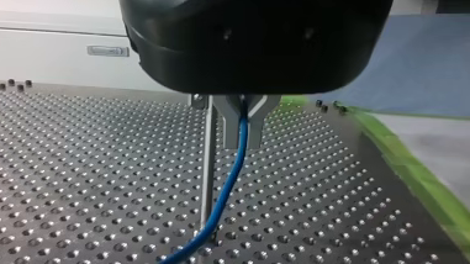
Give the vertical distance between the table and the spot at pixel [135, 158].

0.0 inches

